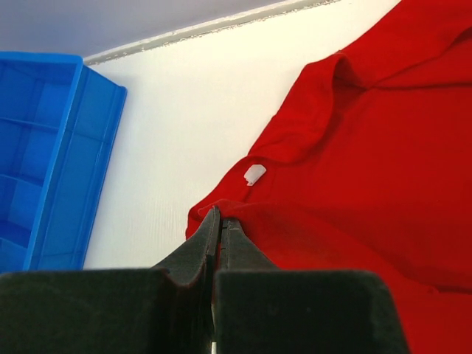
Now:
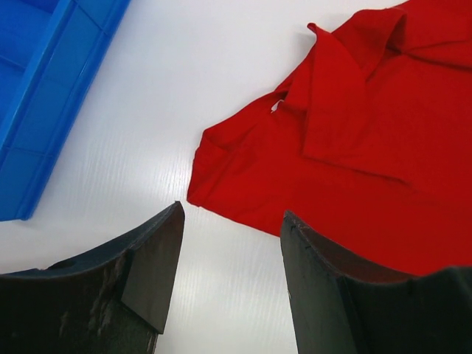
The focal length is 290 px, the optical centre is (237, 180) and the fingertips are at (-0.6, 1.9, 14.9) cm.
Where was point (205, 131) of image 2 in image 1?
[190, 212]
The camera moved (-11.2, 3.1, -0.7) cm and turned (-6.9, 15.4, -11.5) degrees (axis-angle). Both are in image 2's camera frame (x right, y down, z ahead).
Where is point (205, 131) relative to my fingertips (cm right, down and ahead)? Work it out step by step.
Same point in image 1: (190, 212)
Lens distortion: small
With the camera's turn undone = (190, 212) rotated by (6.9, -15.4, 11.5) degrees = (103, 159)
Parallax in x = 103 − 205 = -102 px
Pixels from centre = 103 − 237 = -134 px
Depth = (focal length × move right − pixels from centre × move ahead) ÷ parallax = (290 × (-11.2) − (-134) × (-0.7)) ÷ (-102) = (-3248 − 93.8) ÷ (-102) = -3341.8 ÷ (-102) = 32.8 cm
Right of the camera = (x − centre x) × depth ÷ focal length = (205 − 237) × 32.8 ÷ 290 = -3.6 cm
Down from the camera = (y − centre y) × depth ÷ focal length = (131 − 180) × 32.8 ÷ 290 = -5.5 cm
Offset = (right, down, depth) − fingertips = (-3.6, -5.5, 32.8) − (-0.6, 1.9, 14.9) = (-3.0, -7.4, 17.9) cm
Between the fingers? no
